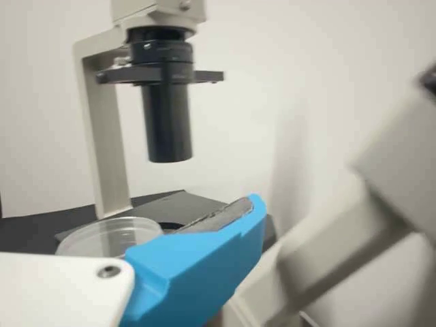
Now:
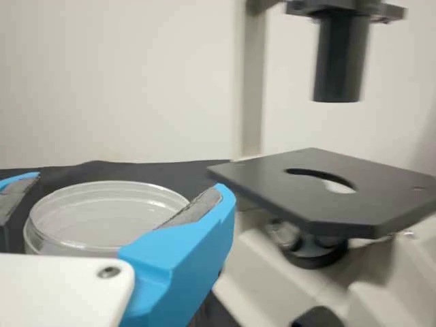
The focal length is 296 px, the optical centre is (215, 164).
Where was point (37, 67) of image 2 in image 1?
out of view
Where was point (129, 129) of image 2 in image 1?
[19, 182]
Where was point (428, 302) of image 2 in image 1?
out of view
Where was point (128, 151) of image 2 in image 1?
[21, 206]
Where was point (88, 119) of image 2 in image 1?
out of view
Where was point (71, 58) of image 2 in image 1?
out of view
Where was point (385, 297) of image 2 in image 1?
out of view
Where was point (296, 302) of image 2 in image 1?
out of view
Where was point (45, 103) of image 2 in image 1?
out of view
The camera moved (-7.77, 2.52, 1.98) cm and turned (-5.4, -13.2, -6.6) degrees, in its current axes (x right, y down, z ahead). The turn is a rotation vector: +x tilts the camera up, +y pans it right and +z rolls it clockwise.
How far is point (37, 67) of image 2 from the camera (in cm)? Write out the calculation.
Same point in image 1: out of view, so can't triangulate
Depth ≈ 95.2 cm
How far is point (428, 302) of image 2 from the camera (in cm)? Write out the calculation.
Same point in image 1: out of view, so can't triangulate
Depth ≈ 19.3 cm
